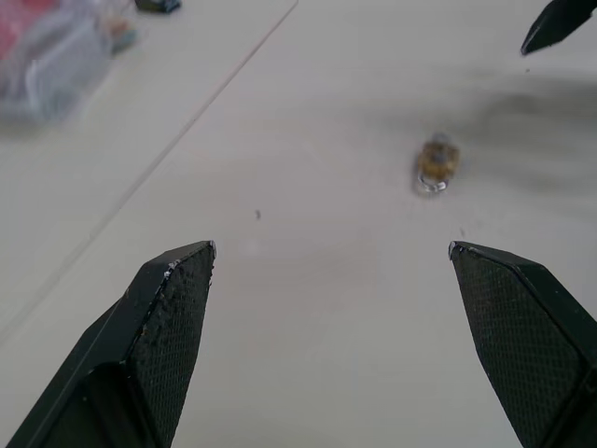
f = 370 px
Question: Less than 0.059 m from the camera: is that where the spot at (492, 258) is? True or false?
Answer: false

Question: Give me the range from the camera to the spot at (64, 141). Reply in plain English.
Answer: The camera depth at the spot at (64, 141) is 0.270 m.

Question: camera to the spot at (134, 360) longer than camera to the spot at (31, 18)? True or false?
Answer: false

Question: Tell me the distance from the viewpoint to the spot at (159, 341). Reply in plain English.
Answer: The distance between the lens and the spot at (159, 341) is 0.066 m.

